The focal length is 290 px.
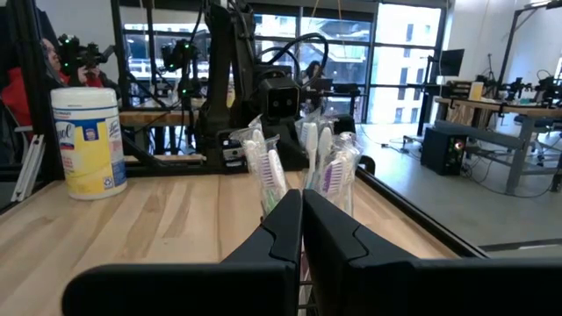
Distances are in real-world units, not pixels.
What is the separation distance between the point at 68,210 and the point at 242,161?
369 millimetres

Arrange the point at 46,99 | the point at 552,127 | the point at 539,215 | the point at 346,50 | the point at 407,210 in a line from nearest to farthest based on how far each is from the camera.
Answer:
the point at 407,210 → the point at 46,99 → the point at 539,215 → the point at 552,127 → the point at 346,50

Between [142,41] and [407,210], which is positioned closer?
[407,210]

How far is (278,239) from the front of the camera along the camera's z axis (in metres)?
0.068

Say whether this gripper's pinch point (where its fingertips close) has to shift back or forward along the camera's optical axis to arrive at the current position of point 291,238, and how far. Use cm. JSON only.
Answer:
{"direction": "back", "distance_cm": 4.1}

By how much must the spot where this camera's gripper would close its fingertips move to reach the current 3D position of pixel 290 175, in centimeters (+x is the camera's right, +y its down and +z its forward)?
(1.6, 3.2, 61.7)

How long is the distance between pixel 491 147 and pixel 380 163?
119.7 centimetres

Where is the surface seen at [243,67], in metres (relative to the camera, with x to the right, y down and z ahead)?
(-0.063, -0.154, 0.501)

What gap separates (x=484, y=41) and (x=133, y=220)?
18.466ft

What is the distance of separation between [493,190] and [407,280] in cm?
337.8

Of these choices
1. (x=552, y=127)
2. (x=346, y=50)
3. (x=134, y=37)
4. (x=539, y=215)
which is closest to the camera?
(x=539, y=215)

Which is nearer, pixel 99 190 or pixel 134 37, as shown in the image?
pixel 99 190

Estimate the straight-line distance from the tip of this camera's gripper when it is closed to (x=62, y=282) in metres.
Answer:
0.387

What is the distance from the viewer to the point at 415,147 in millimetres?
4001

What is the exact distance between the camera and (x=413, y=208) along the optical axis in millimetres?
536

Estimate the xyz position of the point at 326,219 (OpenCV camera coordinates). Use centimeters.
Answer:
(1.3, 1.8, 7.9)

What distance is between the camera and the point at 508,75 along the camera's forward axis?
3495mm

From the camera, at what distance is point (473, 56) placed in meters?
4.543

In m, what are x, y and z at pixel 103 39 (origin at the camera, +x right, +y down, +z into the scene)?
(-2.076, -1.355, 3.331)

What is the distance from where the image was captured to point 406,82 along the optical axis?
5.023 metres

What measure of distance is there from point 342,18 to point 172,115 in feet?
13.072

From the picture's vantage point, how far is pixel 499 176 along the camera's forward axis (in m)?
2.962

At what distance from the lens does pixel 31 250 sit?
1.317ft

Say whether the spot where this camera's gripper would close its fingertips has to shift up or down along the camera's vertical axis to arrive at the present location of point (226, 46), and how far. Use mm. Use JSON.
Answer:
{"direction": "up", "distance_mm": 244}

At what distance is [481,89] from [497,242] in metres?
1.964

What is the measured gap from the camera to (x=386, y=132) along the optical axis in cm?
471.0

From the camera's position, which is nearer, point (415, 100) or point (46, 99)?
point (46, 99)
